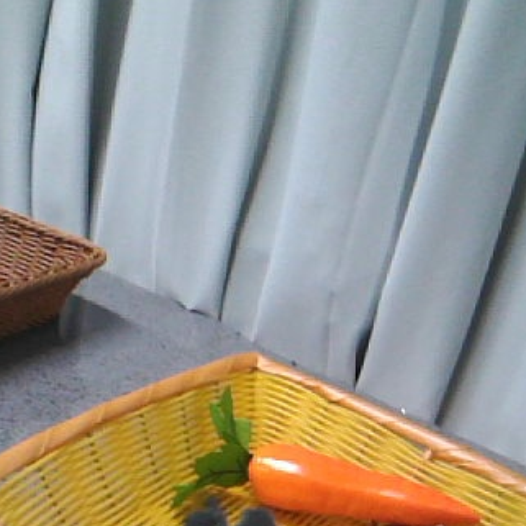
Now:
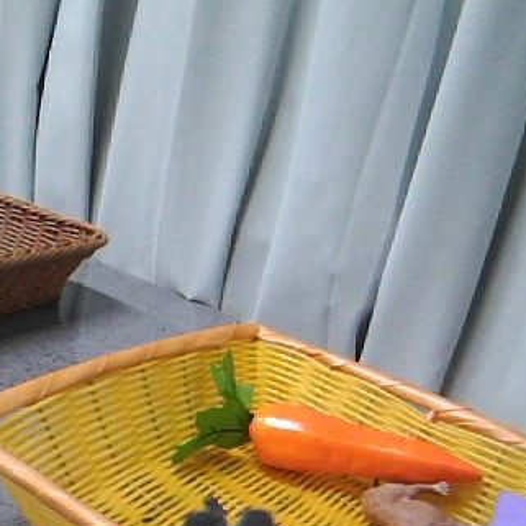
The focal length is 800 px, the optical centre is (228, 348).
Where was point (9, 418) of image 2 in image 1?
[8, 481]
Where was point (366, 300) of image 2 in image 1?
[365, 318]
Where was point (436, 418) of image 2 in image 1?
[434, 457]
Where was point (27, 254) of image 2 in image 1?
[24, 281]
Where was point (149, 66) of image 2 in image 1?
[146, 75]
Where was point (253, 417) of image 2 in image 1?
[252, 457]
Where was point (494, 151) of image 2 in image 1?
[495, 173]
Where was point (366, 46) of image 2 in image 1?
[366, 64]
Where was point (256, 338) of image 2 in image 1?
[255, 369]
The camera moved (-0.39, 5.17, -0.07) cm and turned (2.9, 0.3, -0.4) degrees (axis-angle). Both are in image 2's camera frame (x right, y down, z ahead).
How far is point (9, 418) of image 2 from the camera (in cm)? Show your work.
In image 1: (8, 481)
Lens distortion: small
Corrected for the turn = (8, 481) rotated by (-2.9, -0.3, 0.4) degrees = (0, 522)
Disparity in y = 522 - 418 = 104 px
Pixels from centre = 522 - 348 = 174 px
Depth = (focal length × move down - pixels from centre × move ahead) / disparity = (800 × 5.17 - 174 × (-0.07)) / 104 = (4136 - (-12.18)) / 104 = 4148.18 / 104 = 39.9 cm
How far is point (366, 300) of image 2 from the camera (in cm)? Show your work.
In image 1: (365, 318)
Lens distortion: small
Corrected for the turn = (365, 318) rotated by (-2.9, -0.3, 0.4) degrees = (361, 359)
Disparity in y = 359 - 300 = 59 px
Pixels from centre = 359 - 348 = 11 px
Depth = (focal length × move down - pixels from centre × move ahead) / disparity = (800 × 5.17 - 11 × (-0.07)) / 59 = (4136 - (-0.77)) / 59 = 4136.77 / 59 = 70.1 cm
